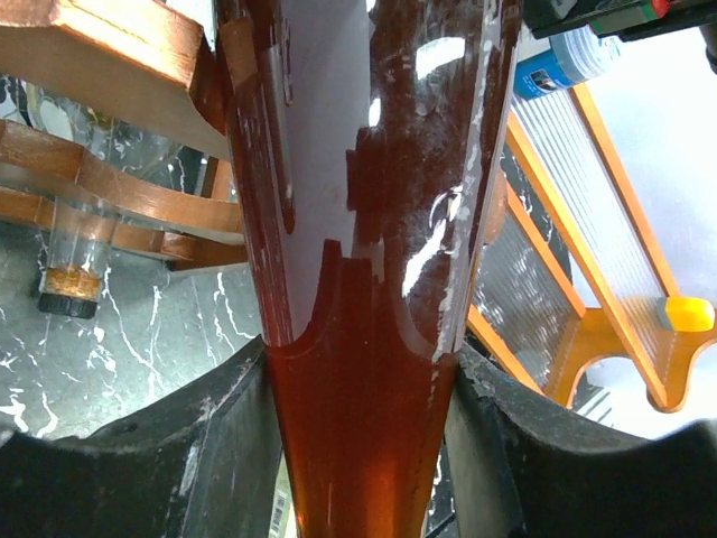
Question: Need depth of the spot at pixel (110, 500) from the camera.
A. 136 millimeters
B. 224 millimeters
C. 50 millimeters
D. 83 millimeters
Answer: C

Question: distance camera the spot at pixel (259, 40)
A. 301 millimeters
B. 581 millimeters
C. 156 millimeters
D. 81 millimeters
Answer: D

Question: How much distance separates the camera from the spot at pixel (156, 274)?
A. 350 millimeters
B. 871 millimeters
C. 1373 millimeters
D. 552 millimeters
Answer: A

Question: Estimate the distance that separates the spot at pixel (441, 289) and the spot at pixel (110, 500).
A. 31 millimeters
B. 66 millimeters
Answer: B

